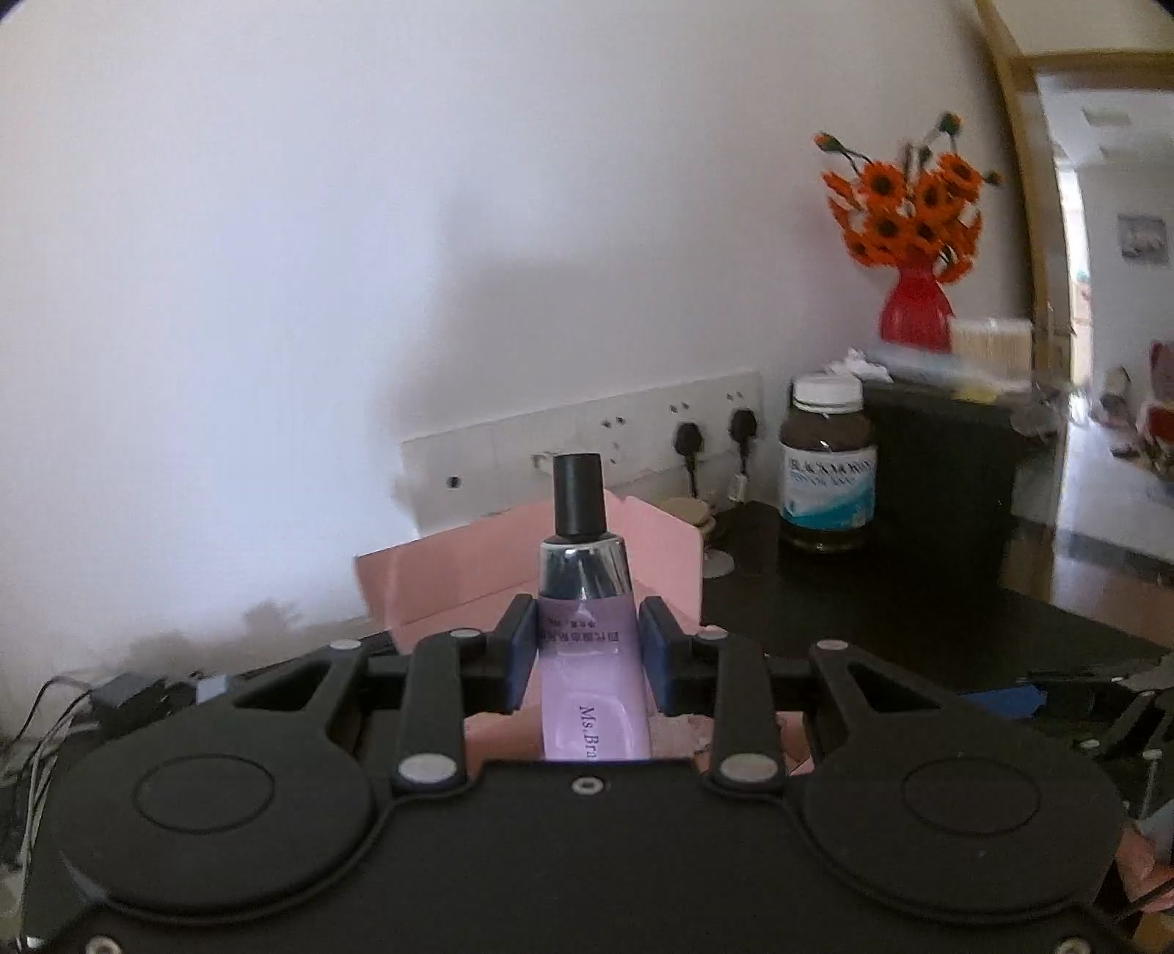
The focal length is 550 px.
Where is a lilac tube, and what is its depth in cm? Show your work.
Position in the image: (596, 705)
Edges: (539, 612), (635, 605)
Apparent size = sqrt((635 - 539)^2 + (612 - 605)^2) = 96 px
Actual size: about 2.4 cm
Depth = focal length * actual size / apparent size = 550 * 2.4 / 96 = 13.8 cm
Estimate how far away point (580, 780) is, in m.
0.060
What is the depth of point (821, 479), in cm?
46.9
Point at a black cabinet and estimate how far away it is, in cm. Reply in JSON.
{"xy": [947, 478], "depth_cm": 45.1}
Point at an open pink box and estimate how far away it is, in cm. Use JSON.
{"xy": [456, 580], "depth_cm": 36.4}
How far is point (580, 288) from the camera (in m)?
0.509
